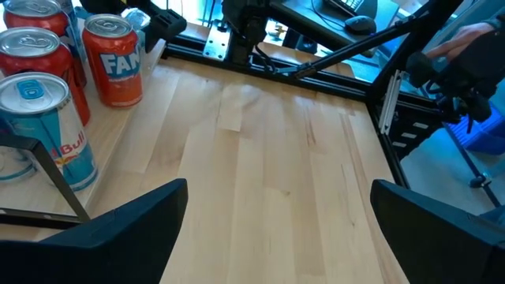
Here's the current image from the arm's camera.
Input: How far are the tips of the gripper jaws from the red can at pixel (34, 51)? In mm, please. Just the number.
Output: 303
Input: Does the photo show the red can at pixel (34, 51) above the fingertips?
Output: yes
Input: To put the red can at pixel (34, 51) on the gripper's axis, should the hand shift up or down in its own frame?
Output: up
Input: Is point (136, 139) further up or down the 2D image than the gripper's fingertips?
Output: up
